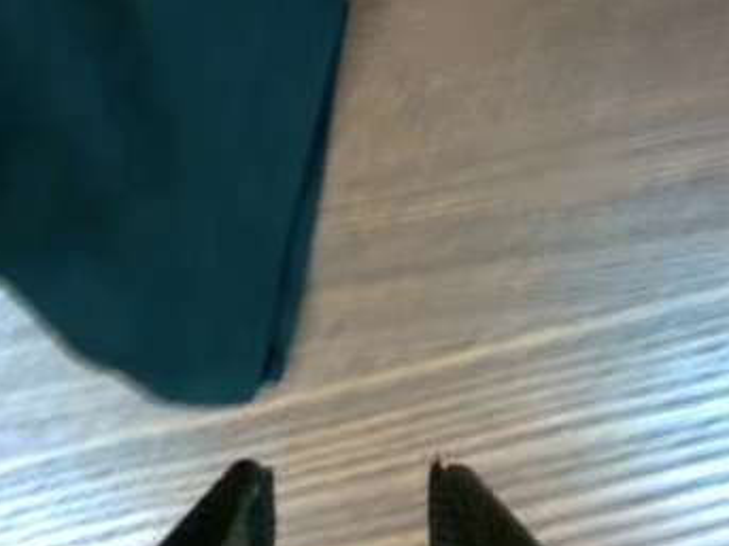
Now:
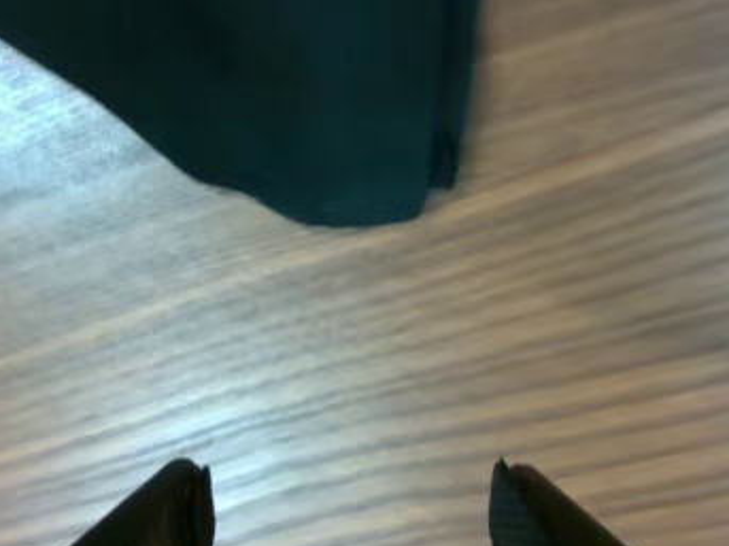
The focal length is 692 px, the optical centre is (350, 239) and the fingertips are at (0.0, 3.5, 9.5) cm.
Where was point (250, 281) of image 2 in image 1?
[106, 446]
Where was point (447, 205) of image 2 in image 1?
[273, 397]
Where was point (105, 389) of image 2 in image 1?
out of view
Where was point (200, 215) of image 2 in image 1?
[73, 388]
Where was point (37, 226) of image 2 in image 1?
out of view
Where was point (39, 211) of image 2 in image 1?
out of view
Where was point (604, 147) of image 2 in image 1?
[388, 367]
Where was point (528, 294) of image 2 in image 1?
[329, 469]
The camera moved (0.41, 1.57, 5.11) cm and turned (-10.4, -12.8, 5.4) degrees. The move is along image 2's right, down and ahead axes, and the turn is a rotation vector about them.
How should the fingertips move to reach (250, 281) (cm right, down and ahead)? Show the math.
Match in image 1: (106, 446)
Lens distortion: small
Without the rotation = (106, 446) rotated by (10.4, 12.8, -5.4) degrees = (288, 321)
Disparity in y = 321 − 281 = 40 px
Pixels from centre = 321 − 239 = 82 px
Depth = (focal length × move down − pixels from centre × move ahead) ÷ disparity = (692 × 1.57 − 82 × 5.11) ÷ 40 = (1086.44 − 419.02) ÷ 40 = 667.42 ÷ 40 = 16.7 cm
Right of the camera = (x − centre x) × depth ÷ focal length = (250 − 350) × 16.7 ÷ 692 = -2.4 cm
Down from the camera = (y − centre y) × depth ÷ focal length = (281 − 239) × 16.7 ÷ 692 = 1.0 cm
Offset = (right, down, depth) − fingertips = (-2.4, 1.0, 16.7) − (0.0, 3.5, 9.5) = (-2.4, -2.5, 7.2) cm
Between the fingers? no
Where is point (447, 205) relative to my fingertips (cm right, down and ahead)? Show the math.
Match in image 1: (273, 397)
Lens distortion: small
Without the rotation = (273, 397) rotated by (10.4, 12.8, -5.4) degrees = (437, 268)
Disparity in y = 268 − 205 = 63 px
Pixels from centre = 268 − 239 = 29 px
Depth = (focal length × move down − pixels from centre × move ahead) ÷ disparity = (692 × 1.57 − 29 × 5.11) ÷ 63 = (1086.44 − 148.19) ÷ 63 = 938.25 ÷ 63 = 14.9 cm
Right of the camera = (x − centre x) × depth ÷ focal length = (447 − 350) × 14.9 ÷ 692 = 2.1 cm
Down from the camera = (y − centre y) × depth ÷ focal length = (205 − 239) × 14.9 ÷ 692 = -0.7 cm
Offset = (right, down, depth) − fingertips = (2.1, -0.7, 14.9) − (0.0, 3.5, 9.5) = (2.1, -4.2, 5.4) cm
Between the fingers? no
